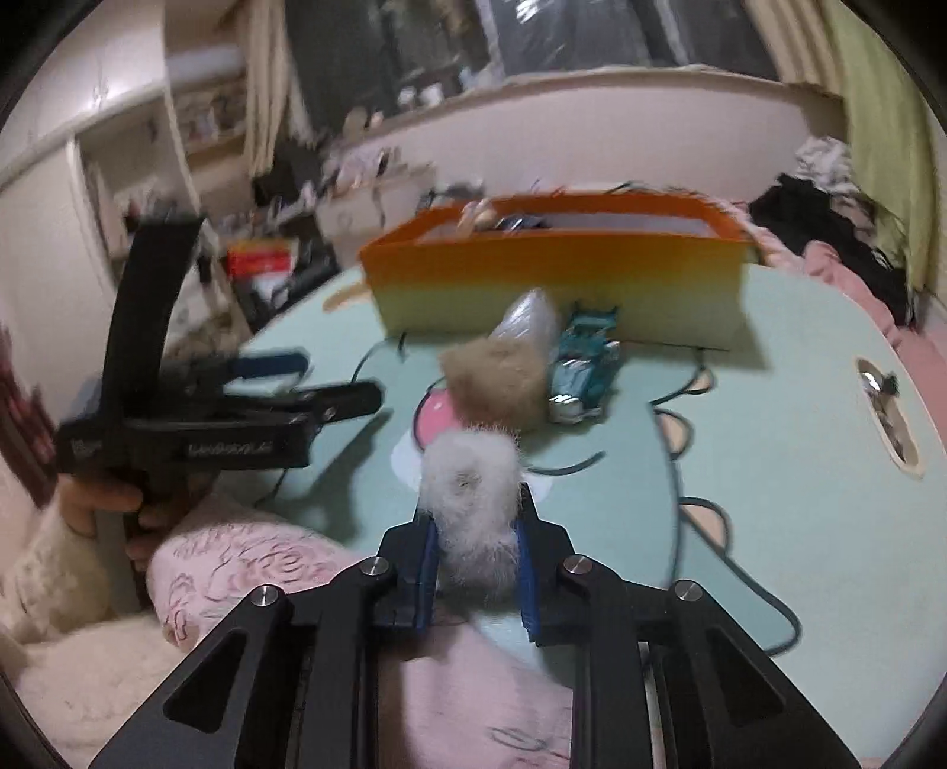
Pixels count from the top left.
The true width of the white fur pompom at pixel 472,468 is 1.1 inches.
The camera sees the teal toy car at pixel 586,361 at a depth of 6.4 inches.
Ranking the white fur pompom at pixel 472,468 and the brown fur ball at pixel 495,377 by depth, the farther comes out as the brown fur ball.
